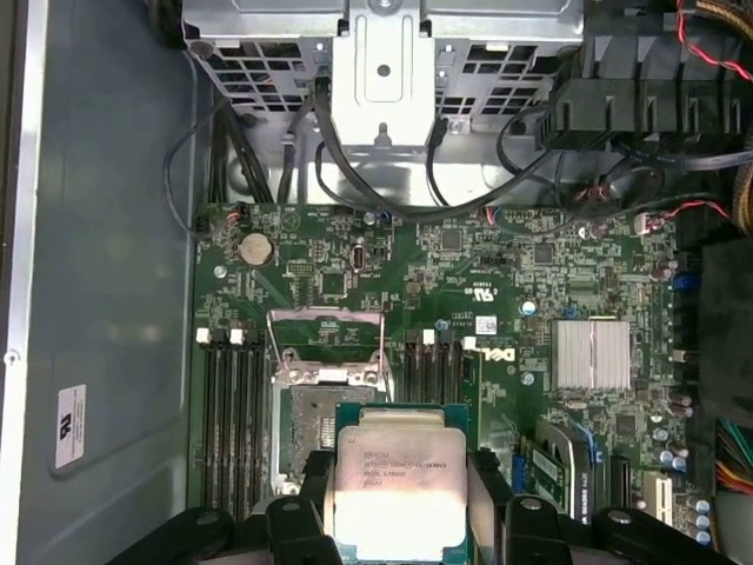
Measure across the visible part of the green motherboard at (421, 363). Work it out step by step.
Actual span ~ 29.9 cm
Endpoints: (193, 360), (672, 368)
Apparent span = sqrt((672 - 193)**2 + (368 - 360)**2) = 479 px
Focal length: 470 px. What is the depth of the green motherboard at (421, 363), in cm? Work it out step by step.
Depth = focal length * actual span / apparent span = 470 * 29.9 / 479 = 29.3 cm
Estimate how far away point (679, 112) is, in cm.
22.3
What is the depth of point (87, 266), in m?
0.188
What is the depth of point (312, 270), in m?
0.295
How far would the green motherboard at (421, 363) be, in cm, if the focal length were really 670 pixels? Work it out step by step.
Depth = focal length * actual span / apparent span = 670 * 29.9 / 479 = 41.8 cm
